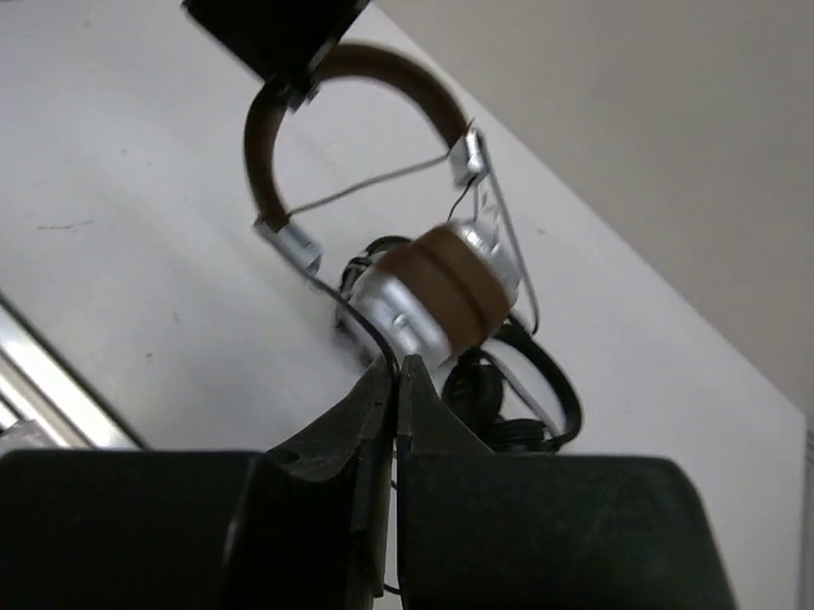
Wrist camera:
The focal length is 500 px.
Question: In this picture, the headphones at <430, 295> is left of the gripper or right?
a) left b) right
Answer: b)

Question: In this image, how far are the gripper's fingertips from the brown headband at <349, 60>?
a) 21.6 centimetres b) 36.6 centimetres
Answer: a)

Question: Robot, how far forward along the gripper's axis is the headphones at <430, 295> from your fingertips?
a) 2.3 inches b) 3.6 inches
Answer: b)

